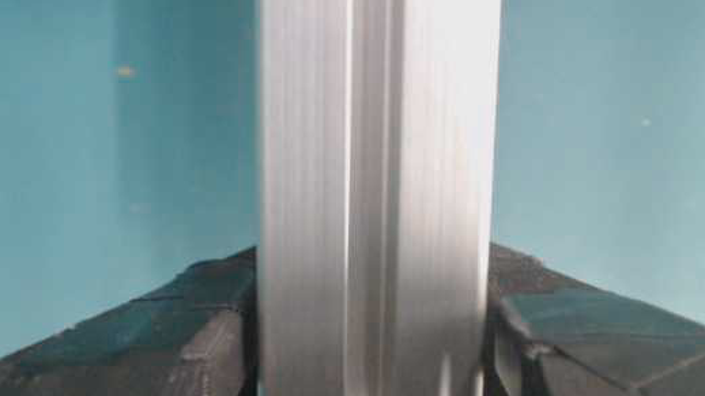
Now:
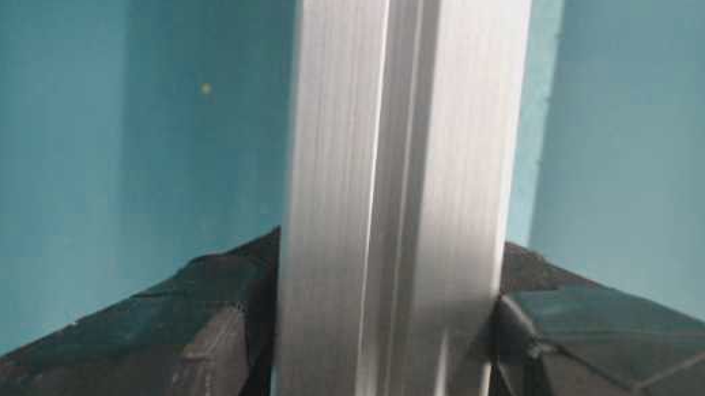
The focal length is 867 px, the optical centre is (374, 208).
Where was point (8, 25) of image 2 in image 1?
out of view
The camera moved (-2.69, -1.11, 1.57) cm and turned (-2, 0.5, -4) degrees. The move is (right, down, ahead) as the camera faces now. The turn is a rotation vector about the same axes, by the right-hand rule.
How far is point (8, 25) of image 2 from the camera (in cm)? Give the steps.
Match in image 1: out of view, so can't triangulate
Depth by eye ≈ 23.5 cm
